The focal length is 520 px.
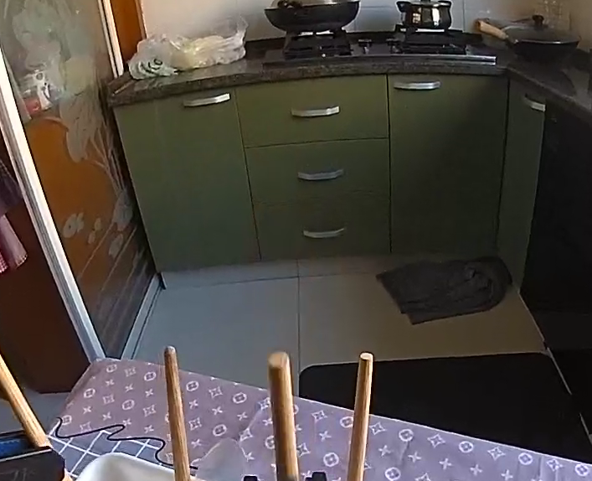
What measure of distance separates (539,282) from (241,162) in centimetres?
102.2

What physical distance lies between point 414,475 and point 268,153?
142.2 centimetres

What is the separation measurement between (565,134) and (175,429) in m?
1.30

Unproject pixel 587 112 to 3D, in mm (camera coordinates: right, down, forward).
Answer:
(669, -337, 1051)

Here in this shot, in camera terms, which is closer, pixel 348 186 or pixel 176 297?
pixel 348 186

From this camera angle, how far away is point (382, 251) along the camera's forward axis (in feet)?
6.21

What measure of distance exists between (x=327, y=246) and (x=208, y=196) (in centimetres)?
46.1

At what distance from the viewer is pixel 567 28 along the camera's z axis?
163.2 cm

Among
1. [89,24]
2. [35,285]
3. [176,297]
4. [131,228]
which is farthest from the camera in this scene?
[176,297]

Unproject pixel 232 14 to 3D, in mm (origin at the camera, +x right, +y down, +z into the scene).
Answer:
(-241, -932, 1951)

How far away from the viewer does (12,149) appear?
3.458 feet

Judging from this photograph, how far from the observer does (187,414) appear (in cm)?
44.6

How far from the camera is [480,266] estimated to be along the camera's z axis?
1.87m

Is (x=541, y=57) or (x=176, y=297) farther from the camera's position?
(x=176, y=297)

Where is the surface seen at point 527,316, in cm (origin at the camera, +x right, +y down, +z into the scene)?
(79.0, 22.3, 162.4)

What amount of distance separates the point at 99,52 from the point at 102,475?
1.66 m

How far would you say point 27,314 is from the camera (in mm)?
1341

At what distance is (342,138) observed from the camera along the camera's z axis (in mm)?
1666

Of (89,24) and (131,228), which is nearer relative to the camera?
(89,24)

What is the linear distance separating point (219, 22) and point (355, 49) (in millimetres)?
605

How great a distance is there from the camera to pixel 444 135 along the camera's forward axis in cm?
164.1

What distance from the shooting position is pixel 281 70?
1.56 m

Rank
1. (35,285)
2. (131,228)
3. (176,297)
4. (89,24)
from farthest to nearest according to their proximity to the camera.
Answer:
(176,297)
(131,228)
(89,24)
(35,285)
